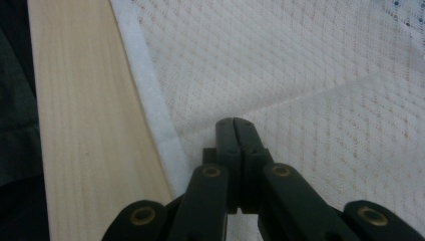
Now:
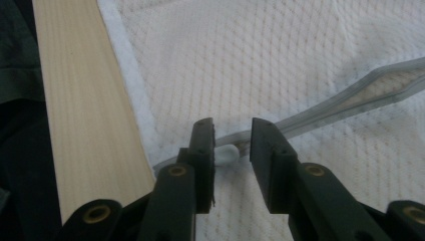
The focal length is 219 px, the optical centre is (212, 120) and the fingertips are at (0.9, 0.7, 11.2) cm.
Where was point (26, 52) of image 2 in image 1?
[19, 105]
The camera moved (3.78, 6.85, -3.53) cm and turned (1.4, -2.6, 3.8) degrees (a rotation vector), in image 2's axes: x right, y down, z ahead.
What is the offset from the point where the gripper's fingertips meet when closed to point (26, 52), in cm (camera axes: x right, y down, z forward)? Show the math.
In image 1: (19, 105)
Lens distortion: small
With the camera's turn undone = (19, 105) rotated by (-1.4, 2.6, -3.8) degrees = (36, 123)
Shift in y = 123 - 52 = 71 px
Pixels from centre = 123 - 120 = 3 px
Depth = (focal length * move down - pixels from centre * move ahead) / shift = (219 * 6.85 - 3 * (-3.53)) / 71 = (1500.15 - (-10.59)) / 71 = 1510.74 / 71 = 21.3 cm
Right of the camera ~ -18.3 cm
Down from the camera ~ -6.6 cm
Offset = (right, down, depth) - fingertips = (-18.3, -6.6, 21.3) - (0.9, 0.7, 11.2) = (-19.2, -7.3, 10.1) cm
Would the fingertips close on that exact spot? no
